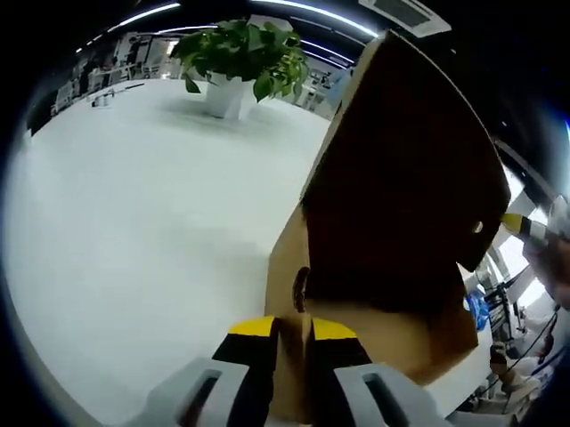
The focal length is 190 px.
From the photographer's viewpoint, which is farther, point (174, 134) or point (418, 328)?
point (174, 134)

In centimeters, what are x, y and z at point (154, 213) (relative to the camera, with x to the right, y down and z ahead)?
(-16.8, -2.1, 18.1)

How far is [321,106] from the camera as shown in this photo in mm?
2221

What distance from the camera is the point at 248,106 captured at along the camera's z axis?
0.433m

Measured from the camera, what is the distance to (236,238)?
21.2 centimetres

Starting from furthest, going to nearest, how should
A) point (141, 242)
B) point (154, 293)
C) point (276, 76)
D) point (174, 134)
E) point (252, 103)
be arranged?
point (252, 103), point (276, 76), point (174, 134), point (141, 242), point (154, 293)

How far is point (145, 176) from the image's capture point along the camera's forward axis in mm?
206

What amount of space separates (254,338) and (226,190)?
0.219 metres

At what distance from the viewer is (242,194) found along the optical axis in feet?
0.855

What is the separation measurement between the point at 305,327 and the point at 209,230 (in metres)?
0.163

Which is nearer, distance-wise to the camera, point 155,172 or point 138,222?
point 138,222

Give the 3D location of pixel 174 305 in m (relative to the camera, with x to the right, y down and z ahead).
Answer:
(-0.109, 0.068, 0.136)

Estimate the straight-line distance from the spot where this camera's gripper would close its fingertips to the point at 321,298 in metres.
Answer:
0.075

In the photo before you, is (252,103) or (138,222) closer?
(138,222)

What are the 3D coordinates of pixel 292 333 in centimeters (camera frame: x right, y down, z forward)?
(-0.1, 5.6, 9.3)

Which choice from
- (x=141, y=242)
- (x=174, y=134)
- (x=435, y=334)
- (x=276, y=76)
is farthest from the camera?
(x=276, y=76)

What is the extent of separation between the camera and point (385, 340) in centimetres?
17.0

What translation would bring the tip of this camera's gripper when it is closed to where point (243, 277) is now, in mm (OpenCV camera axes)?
(-49, -3, 61)

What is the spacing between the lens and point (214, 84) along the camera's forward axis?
319mm

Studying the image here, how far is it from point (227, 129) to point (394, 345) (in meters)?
0.512

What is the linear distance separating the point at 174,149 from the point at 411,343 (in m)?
0.480

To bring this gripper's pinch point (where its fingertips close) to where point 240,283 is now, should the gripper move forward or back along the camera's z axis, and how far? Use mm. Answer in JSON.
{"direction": "forward", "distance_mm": 56}

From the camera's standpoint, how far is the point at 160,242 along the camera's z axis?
16.6 centimetres

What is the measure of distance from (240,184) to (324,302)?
0.204 metres

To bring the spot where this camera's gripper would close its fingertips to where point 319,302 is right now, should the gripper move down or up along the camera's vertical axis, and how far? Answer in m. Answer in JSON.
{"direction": "down", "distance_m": 0.024}

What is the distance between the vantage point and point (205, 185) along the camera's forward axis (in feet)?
0.797

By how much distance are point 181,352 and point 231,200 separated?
0.645 feet
